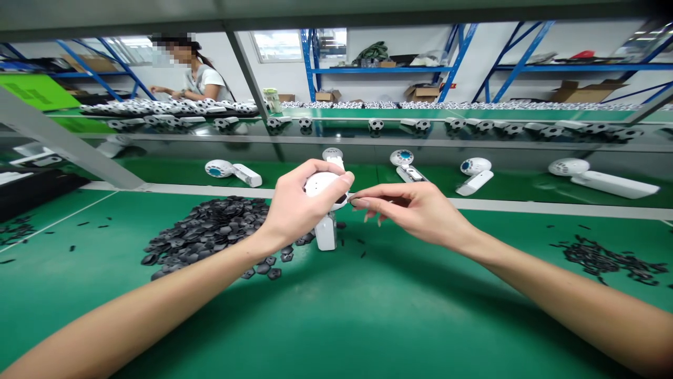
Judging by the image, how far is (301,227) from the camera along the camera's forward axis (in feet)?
0.522

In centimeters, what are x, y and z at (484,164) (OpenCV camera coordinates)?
(37.7, -7.5, 43.0)

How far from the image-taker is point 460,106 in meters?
2.049

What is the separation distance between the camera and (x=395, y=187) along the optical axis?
0.178 metres

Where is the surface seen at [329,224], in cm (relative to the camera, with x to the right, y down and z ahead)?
(-1.7, 6.7, 22.1)

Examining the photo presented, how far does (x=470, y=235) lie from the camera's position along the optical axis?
0.499 feet

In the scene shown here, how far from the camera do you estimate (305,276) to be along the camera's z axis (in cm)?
24.5

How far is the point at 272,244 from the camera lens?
0.531 ft

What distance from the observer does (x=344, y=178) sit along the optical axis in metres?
0.175

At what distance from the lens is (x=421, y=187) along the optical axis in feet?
0.546

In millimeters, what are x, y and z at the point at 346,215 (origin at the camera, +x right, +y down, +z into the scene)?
(9, 77, 332)

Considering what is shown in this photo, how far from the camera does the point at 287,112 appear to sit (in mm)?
4014
